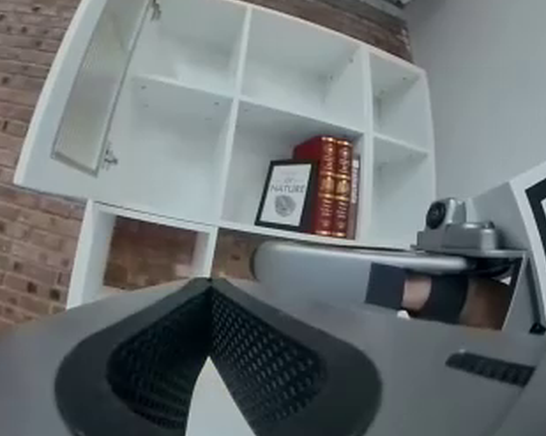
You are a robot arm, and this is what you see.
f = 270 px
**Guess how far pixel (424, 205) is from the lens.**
About 886 millimetres.

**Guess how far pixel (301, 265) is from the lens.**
About 128 millimetres.

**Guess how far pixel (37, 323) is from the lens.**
About 64 millimetres.

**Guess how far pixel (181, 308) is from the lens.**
About 96 millimetres.

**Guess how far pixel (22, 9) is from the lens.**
About 554 millimetres.

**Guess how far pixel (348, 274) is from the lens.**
About 122 millimetres.

